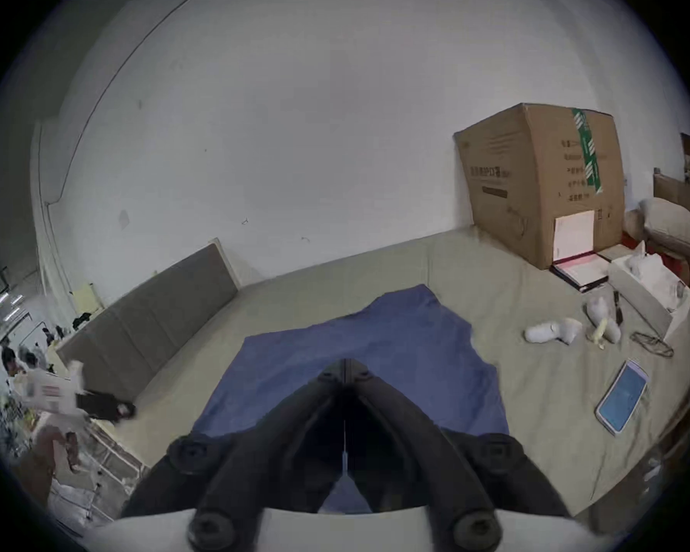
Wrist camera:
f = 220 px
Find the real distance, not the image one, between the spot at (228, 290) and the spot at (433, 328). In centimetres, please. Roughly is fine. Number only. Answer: 124
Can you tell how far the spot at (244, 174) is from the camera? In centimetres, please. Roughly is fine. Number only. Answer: 109
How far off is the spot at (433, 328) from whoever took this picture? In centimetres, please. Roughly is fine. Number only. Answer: 49
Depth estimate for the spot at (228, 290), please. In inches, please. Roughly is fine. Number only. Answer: 50
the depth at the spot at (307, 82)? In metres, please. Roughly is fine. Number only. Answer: 0.83
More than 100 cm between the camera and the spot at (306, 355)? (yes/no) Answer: No
